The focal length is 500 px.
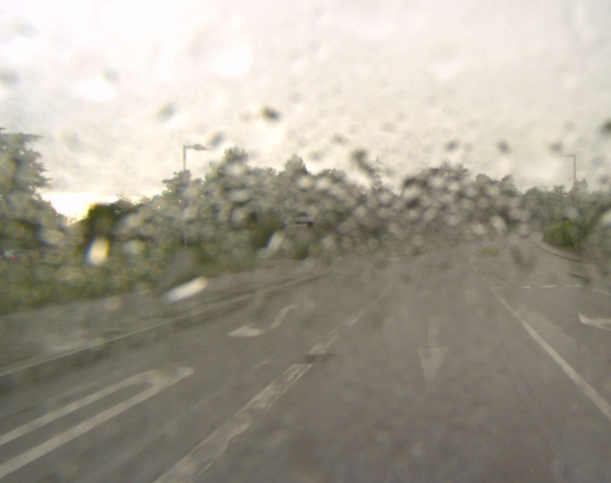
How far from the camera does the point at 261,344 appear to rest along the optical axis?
8475 millimetres

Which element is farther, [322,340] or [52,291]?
[52,291]

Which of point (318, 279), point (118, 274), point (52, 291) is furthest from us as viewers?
point (318, 279)

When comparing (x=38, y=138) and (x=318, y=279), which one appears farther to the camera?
(x=38, y=138)

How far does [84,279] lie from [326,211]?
119 ft

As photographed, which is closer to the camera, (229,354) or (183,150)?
(229,354)

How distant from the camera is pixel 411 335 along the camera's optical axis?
330 inches

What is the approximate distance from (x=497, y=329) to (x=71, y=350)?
6518 millimetres

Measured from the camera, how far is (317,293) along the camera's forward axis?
15313mm

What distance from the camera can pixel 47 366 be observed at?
23.3ft

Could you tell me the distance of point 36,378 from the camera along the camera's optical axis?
6.59 m

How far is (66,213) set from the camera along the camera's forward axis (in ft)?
252

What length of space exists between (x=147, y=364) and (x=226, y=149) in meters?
51.0

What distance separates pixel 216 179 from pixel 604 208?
38812mm

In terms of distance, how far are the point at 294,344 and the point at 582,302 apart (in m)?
7.23

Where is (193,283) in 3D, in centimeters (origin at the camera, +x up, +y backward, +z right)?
(-138, -1776, -331)

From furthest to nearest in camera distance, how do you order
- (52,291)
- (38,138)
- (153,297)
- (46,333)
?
(38,138)
(153,297)
(52,291)
(46,333)

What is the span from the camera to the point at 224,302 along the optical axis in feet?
41.6

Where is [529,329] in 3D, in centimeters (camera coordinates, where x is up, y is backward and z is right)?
(-157, -803, 395)

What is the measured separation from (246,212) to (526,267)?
118ft

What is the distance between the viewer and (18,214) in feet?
92.9

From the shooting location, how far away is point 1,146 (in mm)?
29262

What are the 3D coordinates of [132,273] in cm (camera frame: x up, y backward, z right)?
(-95, -1641, -470)
